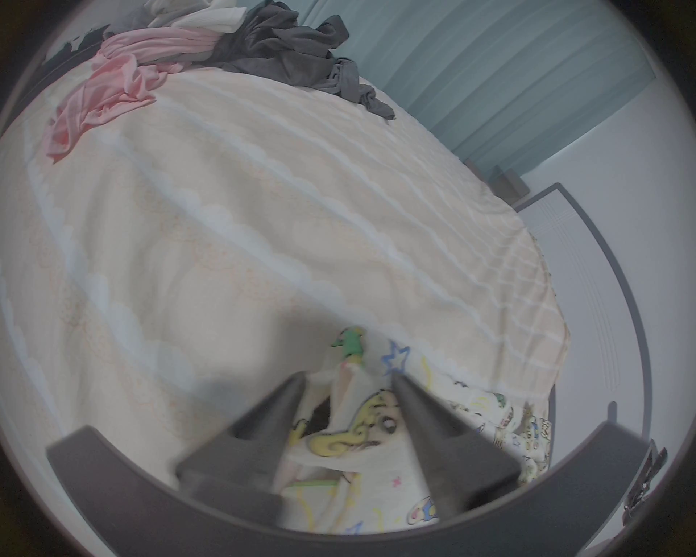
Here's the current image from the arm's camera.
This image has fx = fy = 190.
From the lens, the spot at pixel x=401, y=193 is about 232 millimeters away.
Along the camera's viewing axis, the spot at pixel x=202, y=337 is 74 millimeters out.
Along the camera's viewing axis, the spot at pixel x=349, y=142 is 224 millimeters out.
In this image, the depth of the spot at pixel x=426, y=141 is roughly 544 millimeters.
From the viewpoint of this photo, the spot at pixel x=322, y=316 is 112 millimeters away.
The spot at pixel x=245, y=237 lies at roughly 103 millimeters from the camera.
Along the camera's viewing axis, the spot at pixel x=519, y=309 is 324 millimeters out.
